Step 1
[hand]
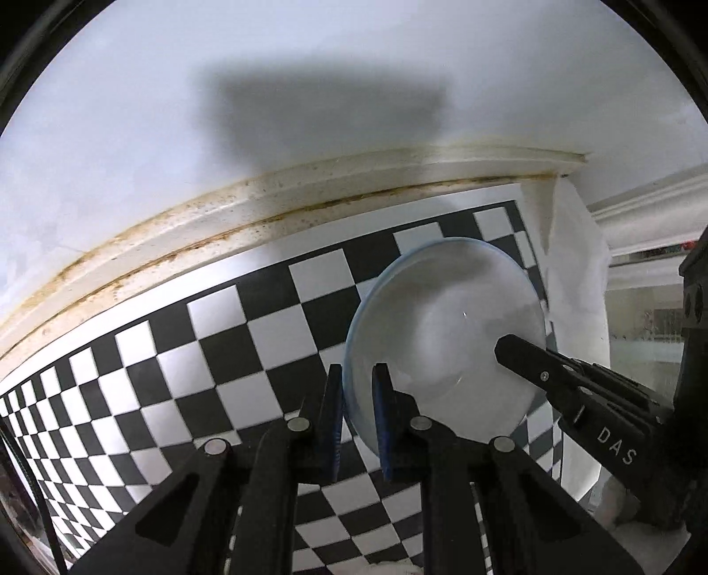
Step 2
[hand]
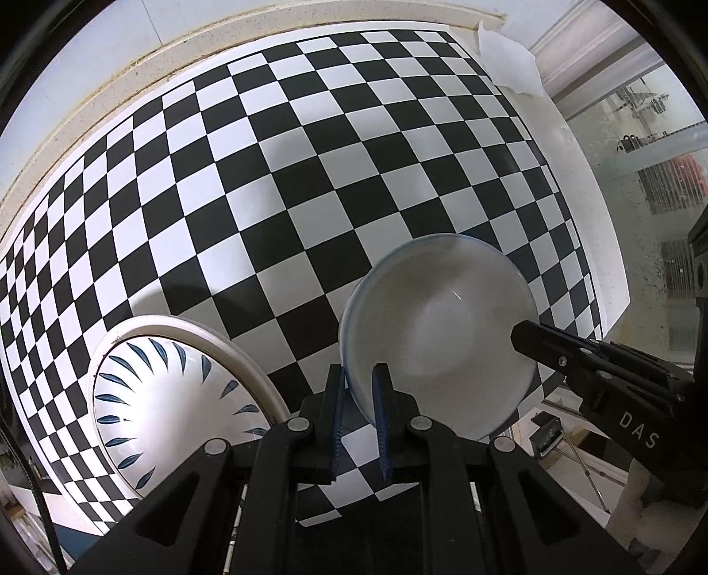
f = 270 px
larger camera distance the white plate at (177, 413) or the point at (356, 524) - The point at (356, 524)
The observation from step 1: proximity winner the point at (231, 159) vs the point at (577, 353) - The point at (231, 159)
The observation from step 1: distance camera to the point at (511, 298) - 154 millimeters
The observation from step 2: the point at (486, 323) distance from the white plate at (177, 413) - 256 millimeters
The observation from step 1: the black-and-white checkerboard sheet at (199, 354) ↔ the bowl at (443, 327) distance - 171 millimeters
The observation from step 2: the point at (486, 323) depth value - 161 millimeters
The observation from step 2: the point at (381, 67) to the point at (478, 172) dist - 164 millimeters
